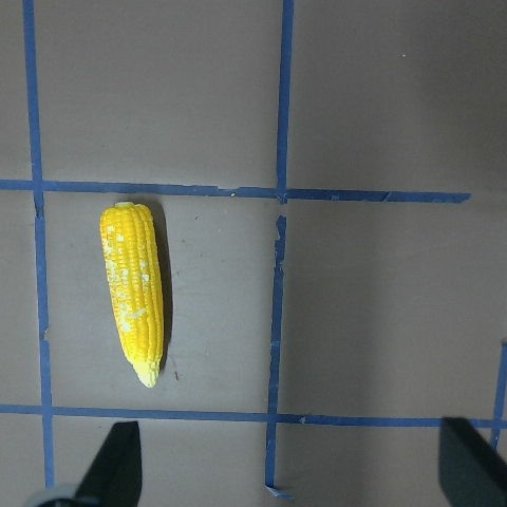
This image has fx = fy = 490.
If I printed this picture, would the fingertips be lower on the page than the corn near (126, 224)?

Yes.

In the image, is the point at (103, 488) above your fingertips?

No.

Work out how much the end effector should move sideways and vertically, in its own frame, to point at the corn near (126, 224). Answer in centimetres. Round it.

Left by 12cm and up by 5cm.

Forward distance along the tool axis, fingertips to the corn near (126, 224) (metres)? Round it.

0.28m.

